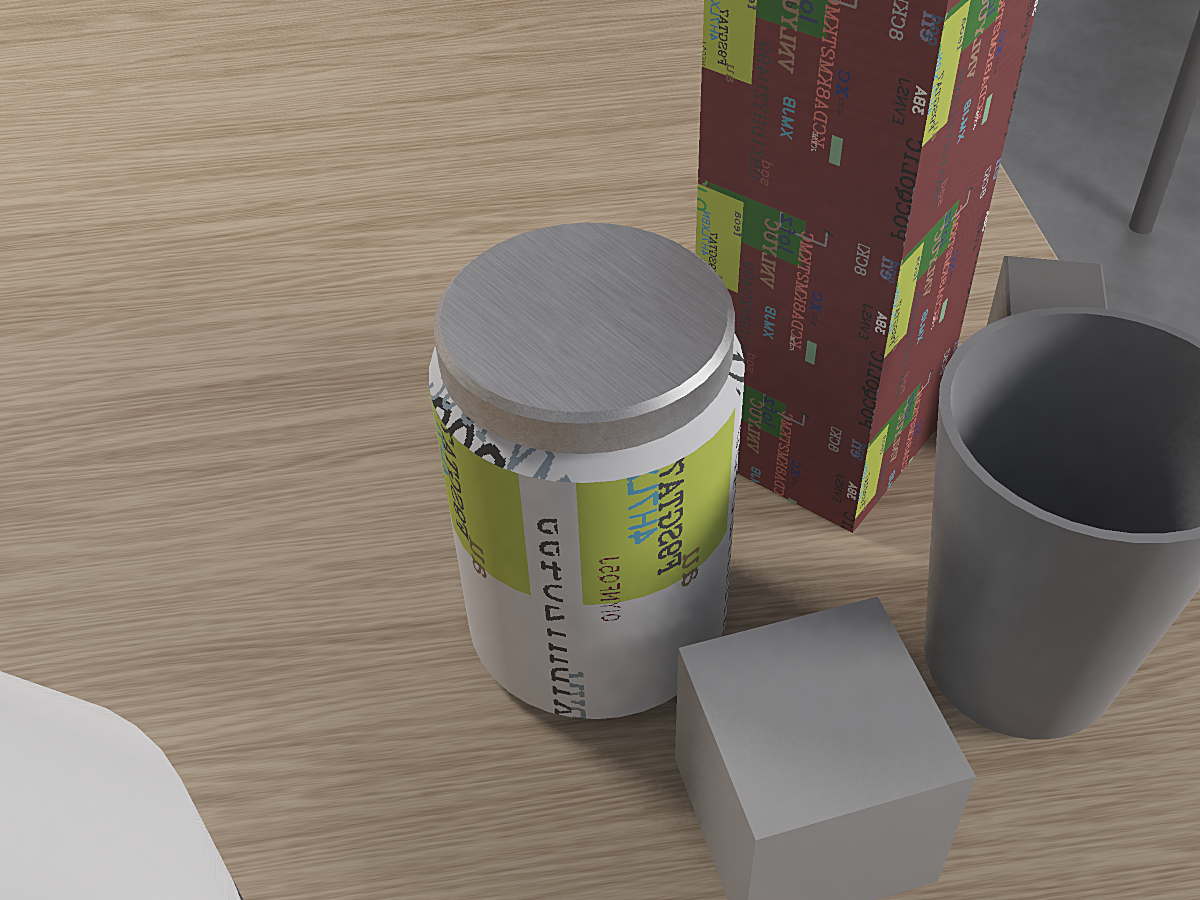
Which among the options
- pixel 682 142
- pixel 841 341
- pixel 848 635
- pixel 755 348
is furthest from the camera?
pixel 682 142

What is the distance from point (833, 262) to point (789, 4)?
0.080m

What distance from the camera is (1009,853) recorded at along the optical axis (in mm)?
388

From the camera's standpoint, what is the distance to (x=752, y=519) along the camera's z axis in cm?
47.9

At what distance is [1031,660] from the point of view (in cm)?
37.7

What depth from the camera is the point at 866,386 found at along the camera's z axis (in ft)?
1.385

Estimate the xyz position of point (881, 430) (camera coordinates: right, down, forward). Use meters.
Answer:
(0.095, -0.007, 0.444)

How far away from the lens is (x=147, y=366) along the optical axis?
0.543 m

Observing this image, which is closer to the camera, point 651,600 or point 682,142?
point 651,600

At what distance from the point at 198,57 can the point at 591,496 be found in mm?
486

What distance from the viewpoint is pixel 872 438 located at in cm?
43.9

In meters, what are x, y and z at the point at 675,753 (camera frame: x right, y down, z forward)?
(0.024, 0.095, 0.409)

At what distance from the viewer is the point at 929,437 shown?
503 mm

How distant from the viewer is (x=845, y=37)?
1.140ft

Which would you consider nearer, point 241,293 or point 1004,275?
point 1004,275

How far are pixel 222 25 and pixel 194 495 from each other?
0.355 m

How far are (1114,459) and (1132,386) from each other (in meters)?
0.027
